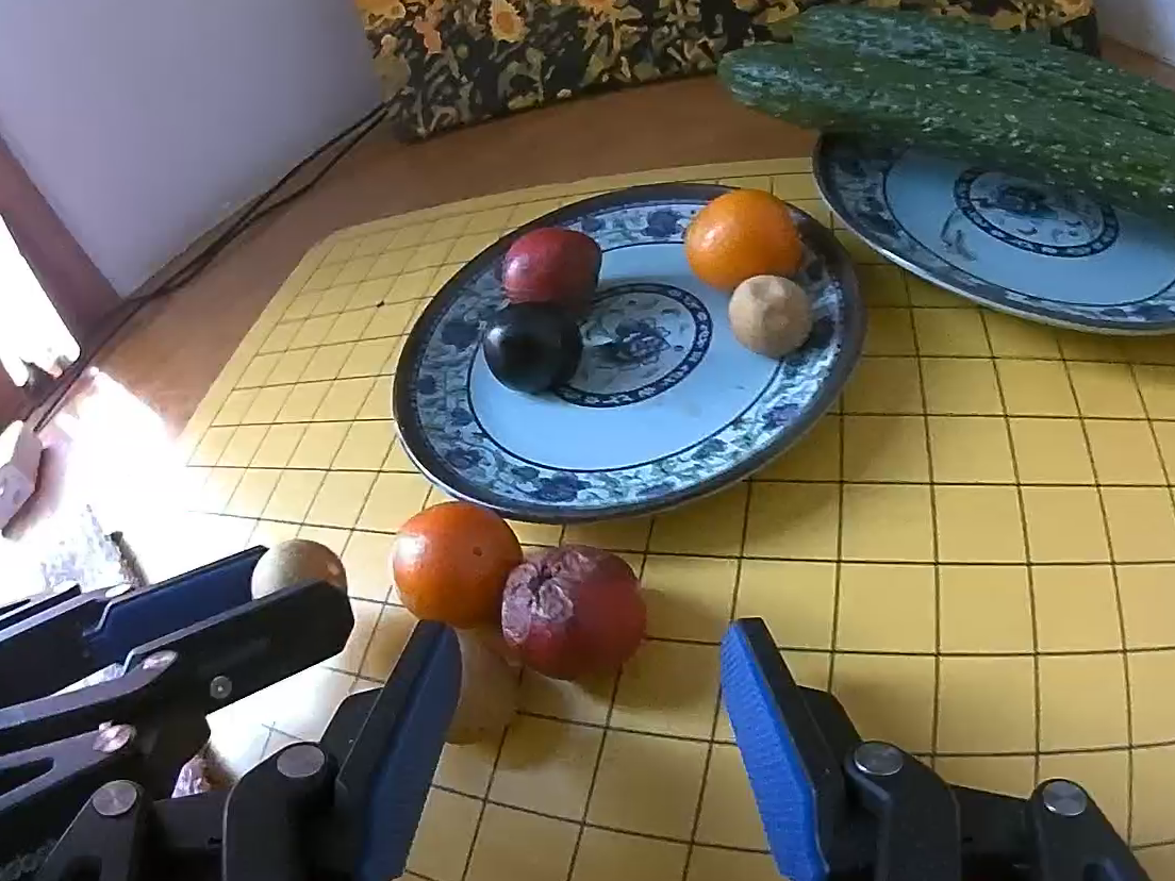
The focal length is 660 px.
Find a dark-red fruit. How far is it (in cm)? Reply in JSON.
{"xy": [572, 608], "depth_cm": 12.9}
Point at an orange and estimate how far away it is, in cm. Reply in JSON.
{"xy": [743, 233], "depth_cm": 18.2}
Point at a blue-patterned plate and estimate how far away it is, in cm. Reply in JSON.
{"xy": [666, 411], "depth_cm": 18.4}
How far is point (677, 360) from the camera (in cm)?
19.5
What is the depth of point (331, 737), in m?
0.09
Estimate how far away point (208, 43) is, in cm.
38.0
